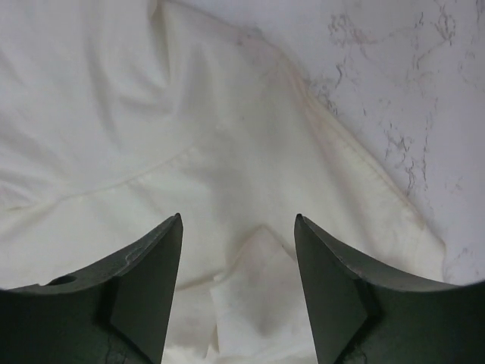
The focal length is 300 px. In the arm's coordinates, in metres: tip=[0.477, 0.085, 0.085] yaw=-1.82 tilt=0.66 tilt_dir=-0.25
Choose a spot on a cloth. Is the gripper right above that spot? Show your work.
Cloth: pixel (147, 111)
Going straight down, the gripper lands at: (237, 192)
Offset right in the picture ≈ -0.061 m
Offset up in the picture ≈ 0.058 m
Picture right, in the arm's axes = (cos(yaw), sin(yaw)) = (cos(-1.82), sin(-1.82)) = (-0.247, -0.969)
Picture up, in the arm's axes = (-sin(yaw), cos(yaw)) = (0.969, -0.247)
Move = offset right × picture right + offset up × picture up = -0.061 × (-0.247, -0.969) + 0.058 × (0.969, -0.247) = (0.071, 0.045) m
New position = tip + move = (0.477, 0.085) + (0.071, 0.045) = (0.548, 0.130) m
Length of the move = √(0.071² + 0.045²) = 0.084 m
Lined up (within 0.02 m)? 0.084 ≥ 0.02, so no
